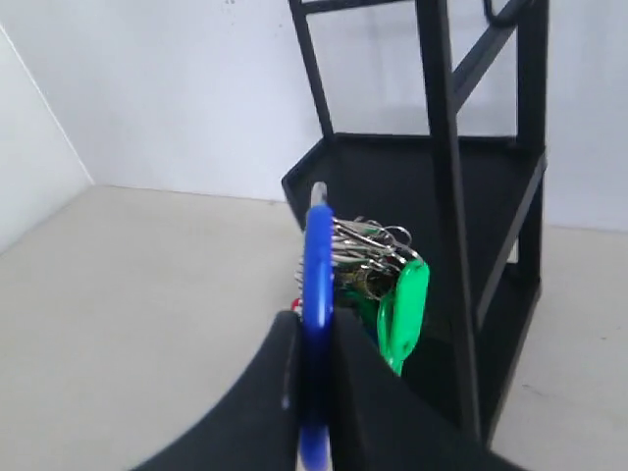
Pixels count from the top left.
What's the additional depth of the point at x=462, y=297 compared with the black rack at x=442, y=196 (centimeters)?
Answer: roughly 3.9 cm
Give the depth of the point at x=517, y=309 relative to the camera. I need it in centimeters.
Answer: roughly 50.8 cm
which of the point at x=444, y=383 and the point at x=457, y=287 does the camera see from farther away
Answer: the point at x=444, y=383
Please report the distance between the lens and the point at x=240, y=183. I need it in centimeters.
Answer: roughly 87.3 cm
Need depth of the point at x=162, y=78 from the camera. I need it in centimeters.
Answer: roughly 80.6 cm
